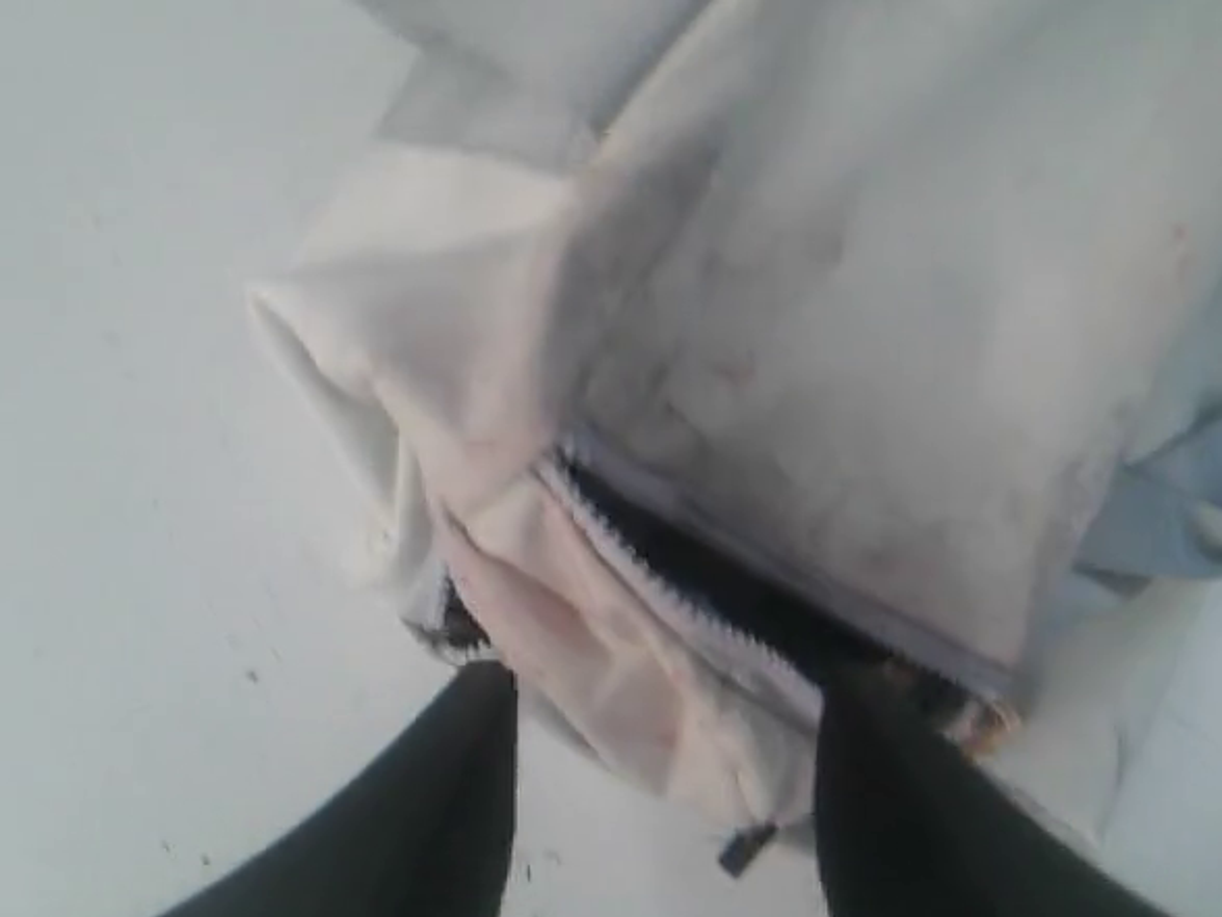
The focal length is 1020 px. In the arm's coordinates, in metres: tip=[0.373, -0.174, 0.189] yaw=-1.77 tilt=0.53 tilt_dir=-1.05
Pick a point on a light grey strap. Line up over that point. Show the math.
Light grey strap: pixel (1198, 508)
Spot straight below the gripper: (406, 560)
Gap right in the picture ~ 0.285 m
Gap up in the picture ~ 0.008 m
Picture right, in the arm's axes = (cos(yaw), sin(yaw)) = (cos(-1.77), sin(-1.77)) = (-0.198, -0.980)
Picture up, in the arm's axes = (-sin(yaw), cos(yaw)) = (0.980, -0.198)
Move = gap right * picture right + gap up * picture up = 0.285 * (-0.198, -0.980) + 0.008 * (0.980, -0.198) = (-0.049, -0.281) m
Target = tip + move = (0.373, -0.174) + (-0.049, -0.281) = (0.324, -0.455) m
Length of the move = sqrt((-0.049)**2 + (-0.281)**2) = 0.285 m
Lined up before moving (within 0.02 m)? 0.285 >= 0.02, so no
